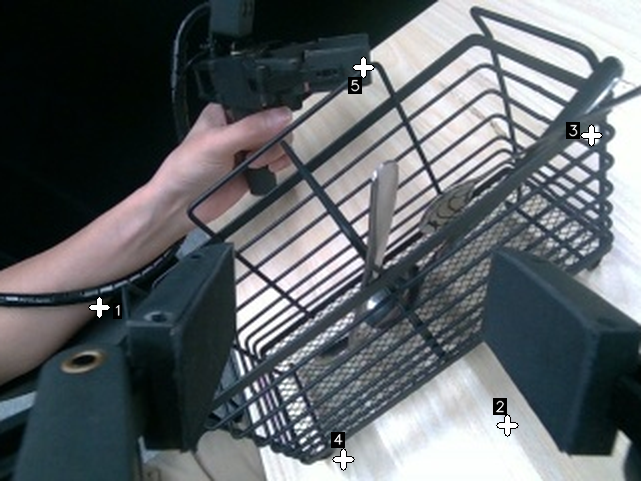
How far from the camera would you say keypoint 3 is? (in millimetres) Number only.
290
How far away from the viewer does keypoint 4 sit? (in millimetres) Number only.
260
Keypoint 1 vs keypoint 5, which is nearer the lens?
keypoint 5
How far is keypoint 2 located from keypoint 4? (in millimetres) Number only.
96
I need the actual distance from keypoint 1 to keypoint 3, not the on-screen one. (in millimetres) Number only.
394
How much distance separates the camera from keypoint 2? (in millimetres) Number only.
229
